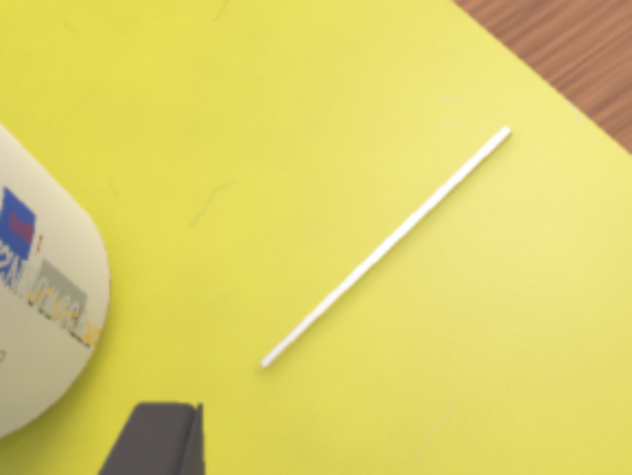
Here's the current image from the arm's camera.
For this photo, is pixel (442,136) or pixel (291,471) closer to the camera?
Answer:
Pretty sure it's pixel (291,471).
For this photo, is pixel (394,42) or pixel (221,419) closer to the camera?
Answer:
Pretty sure it's pixel (221,419).
How far do you reckon pixel (82,403) is from pixel (442,136)?
Answer:
~111 millimeters
